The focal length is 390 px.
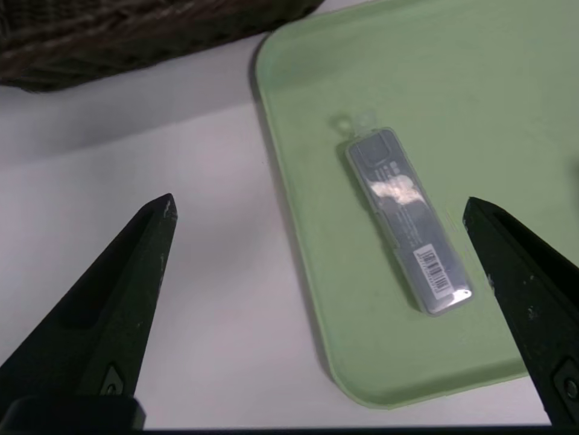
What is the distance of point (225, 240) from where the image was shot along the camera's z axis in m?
0.276

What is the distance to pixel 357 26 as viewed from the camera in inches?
11.10

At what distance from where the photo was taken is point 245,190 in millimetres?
278

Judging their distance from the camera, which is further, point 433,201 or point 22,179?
point 22,179

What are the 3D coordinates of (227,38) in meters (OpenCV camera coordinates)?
(-0.045, -0.127, 0.278)

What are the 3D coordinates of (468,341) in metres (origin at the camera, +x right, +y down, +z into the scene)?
(0.119, 0.082, 0.256)

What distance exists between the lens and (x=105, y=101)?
0.293m

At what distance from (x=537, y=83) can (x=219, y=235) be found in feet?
0.808

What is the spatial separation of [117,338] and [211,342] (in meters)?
0.202

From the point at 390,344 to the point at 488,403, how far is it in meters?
0.074

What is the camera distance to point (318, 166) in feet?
0.902

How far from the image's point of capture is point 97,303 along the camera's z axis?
3.11 inches

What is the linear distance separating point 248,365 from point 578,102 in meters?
0.291

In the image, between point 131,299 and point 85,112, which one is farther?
point 85,112

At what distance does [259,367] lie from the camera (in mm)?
265

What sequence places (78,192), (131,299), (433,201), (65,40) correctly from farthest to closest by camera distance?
1. (78,192)
2. (433,201)
3. (65,40)
4. (131,299)

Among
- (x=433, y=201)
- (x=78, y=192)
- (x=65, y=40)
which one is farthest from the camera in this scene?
(x=78, y=192)

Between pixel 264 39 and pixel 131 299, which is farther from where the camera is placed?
pixel 264 39

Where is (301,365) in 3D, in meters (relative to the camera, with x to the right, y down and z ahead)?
(0.008, 0.101, 0.263)

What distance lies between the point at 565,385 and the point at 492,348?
0.198 m

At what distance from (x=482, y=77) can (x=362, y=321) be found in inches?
7.45

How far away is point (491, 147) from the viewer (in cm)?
26.7

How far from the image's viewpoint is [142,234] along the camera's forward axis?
100 millimetres
